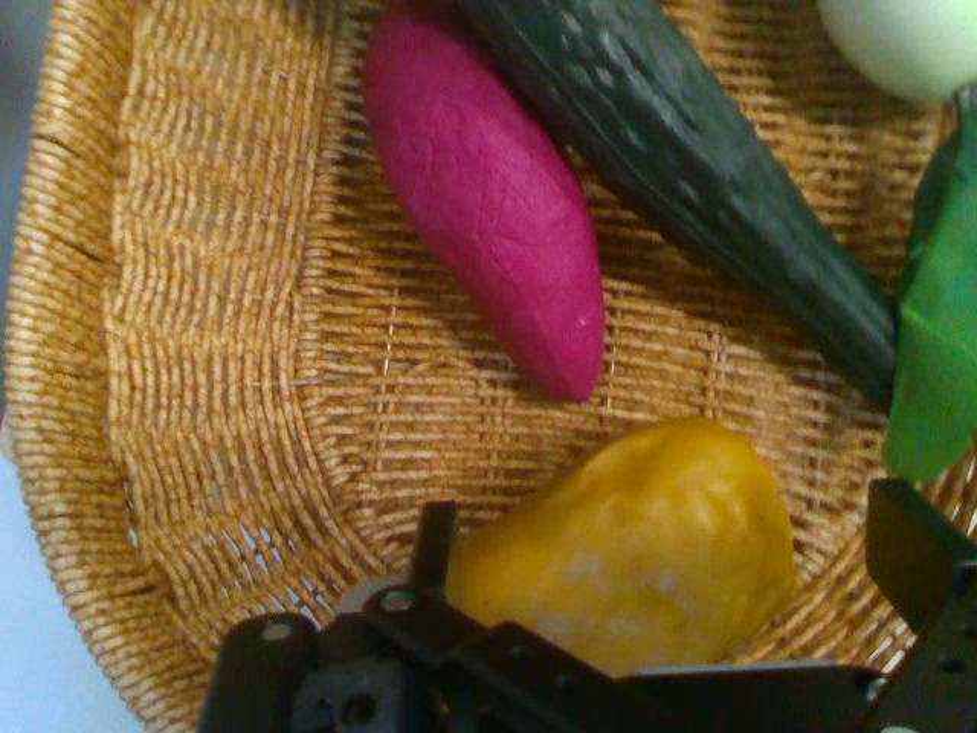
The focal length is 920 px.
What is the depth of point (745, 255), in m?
0.218
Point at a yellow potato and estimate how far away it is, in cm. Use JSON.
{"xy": [635, 544], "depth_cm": 20.1}
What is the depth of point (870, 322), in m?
0.226
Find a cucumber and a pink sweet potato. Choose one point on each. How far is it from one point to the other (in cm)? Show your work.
Cucumber: pixel (718, 161), depth ~ 20.8 cm
Pink sweet potato: pixel (489, 191), depth ~ 20.8 cm
Difference in the image plane ~ 5.2 cm
Depth difference = 20.8 - 20.8 = 0.0 cm
Distance = sqrt(difference in the image plane**2 + depth difference**2) = sqrt(5.2**2 + 0.0**2) = 5.2 cm
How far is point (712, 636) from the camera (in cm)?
20.1
